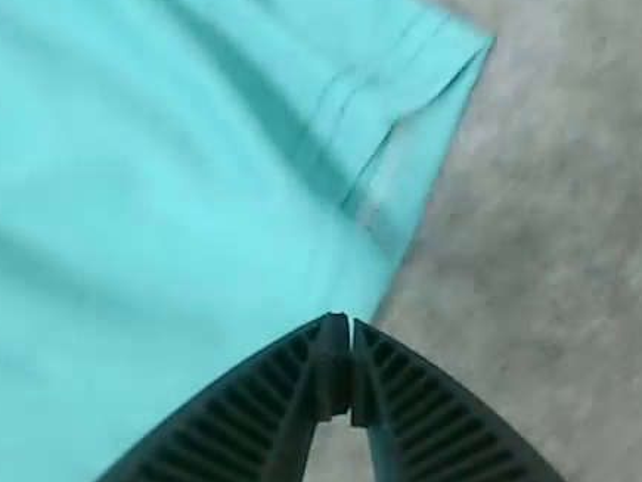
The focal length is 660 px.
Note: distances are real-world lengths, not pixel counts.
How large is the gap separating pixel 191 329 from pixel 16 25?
0.277ft

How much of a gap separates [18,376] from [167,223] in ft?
0.169

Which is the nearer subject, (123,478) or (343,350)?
(123,478)

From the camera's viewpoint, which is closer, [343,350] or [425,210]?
[343,350]

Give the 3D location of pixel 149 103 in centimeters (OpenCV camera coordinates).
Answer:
(-4.1, -3.3, 16.4)

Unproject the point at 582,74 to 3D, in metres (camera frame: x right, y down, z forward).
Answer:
(0.075, -0.048, 0.184)

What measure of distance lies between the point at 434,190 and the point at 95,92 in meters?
0.090

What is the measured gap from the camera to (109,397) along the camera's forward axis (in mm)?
173

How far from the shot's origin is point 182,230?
0.169 m

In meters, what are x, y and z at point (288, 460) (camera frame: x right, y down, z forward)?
(-0.005, 0.033, 0.102)

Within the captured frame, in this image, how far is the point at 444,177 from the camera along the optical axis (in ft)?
0.603

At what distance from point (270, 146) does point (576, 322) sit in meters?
0.104

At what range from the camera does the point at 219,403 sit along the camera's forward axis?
0.348 ft

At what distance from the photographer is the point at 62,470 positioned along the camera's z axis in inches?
7.12

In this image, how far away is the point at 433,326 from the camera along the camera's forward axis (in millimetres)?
188

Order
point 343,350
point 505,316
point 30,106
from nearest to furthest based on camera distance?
point 343,350 < point 30,106 < point 505,316

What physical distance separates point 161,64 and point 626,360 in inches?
6.14

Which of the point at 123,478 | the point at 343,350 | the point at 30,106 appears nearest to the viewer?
the point at 123,478

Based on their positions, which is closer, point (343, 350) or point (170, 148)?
point (343, 350)

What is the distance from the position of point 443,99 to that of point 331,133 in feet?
0.108

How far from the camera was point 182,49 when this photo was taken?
6.51 inches

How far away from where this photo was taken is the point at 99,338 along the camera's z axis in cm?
17.1

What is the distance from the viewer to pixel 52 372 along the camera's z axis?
0.171 m
